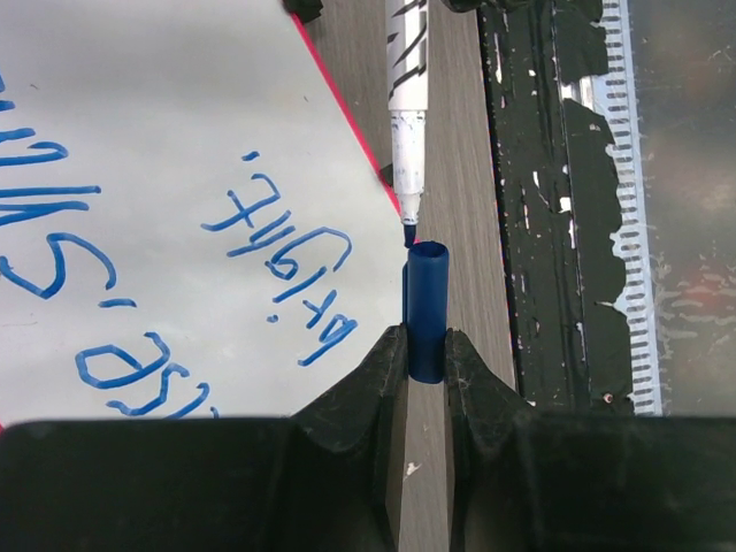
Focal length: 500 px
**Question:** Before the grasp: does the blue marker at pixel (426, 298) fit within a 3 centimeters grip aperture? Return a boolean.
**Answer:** true

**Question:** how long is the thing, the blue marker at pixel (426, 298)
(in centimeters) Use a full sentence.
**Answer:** A ruler laid along the blue marker at pixel (426, 298) would read about 4.1 centimeters.

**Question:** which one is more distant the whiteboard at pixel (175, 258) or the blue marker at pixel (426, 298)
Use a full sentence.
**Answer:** Depth comparison of the whiteboard at pixel (175, 258) and the blue marker at pixel (426, 298): the farther is the whiteboard.

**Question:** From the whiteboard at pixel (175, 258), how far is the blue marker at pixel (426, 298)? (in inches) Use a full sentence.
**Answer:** A string stretched from the whiteboard at pixel (175, 258) to the blue marker at pixel (426, 298) would measure 6.8 inches.

